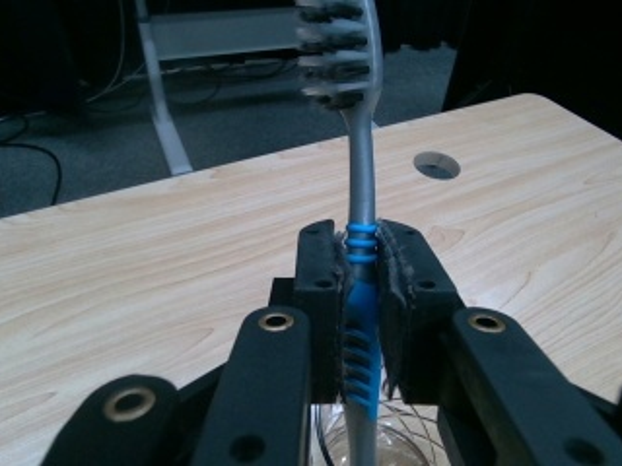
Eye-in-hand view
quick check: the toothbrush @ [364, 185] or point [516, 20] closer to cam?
That would be the toothbrush @ [364, 185].
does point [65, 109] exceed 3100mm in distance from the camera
No
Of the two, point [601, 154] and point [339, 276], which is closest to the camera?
It looks like point [339, 276] is nearer.
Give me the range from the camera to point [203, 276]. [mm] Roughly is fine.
Looks like 322mm.
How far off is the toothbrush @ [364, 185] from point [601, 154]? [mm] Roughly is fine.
Just about 520mm.
